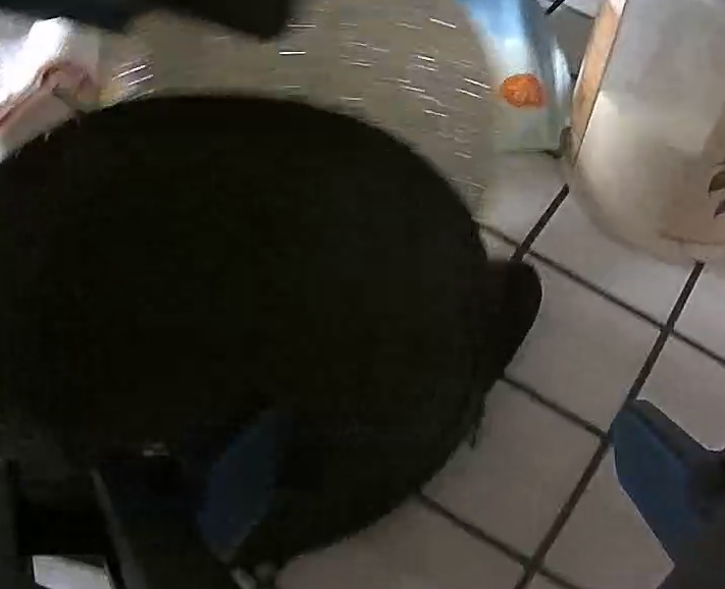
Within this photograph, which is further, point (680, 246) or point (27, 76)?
point (27, 76)

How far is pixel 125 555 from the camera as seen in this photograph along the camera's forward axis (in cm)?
7.3

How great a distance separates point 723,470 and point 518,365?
0.103 m

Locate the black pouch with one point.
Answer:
(205, 300)

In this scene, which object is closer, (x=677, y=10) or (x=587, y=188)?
(x=677, y=10)

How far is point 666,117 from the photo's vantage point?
0.171 meters

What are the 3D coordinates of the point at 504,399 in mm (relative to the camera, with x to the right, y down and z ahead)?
(35, 27, 187)

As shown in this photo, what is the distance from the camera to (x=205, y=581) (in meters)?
0.069

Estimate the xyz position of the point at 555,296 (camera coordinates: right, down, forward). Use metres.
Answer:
(0.053, 0.001, 0.204)

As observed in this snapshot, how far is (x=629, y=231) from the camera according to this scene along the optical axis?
207 millimetres

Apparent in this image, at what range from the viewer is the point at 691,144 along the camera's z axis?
17.2cm

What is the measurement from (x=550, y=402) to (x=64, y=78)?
0.597ft

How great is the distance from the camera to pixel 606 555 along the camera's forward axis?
164mm

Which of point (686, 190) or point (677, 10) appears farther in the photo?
point (686, 190)

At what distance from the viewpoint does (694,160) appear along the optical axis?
175 millimetres

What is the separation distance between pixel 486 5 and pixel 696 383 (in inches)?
5.76

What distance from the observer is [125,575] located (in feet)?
0.234
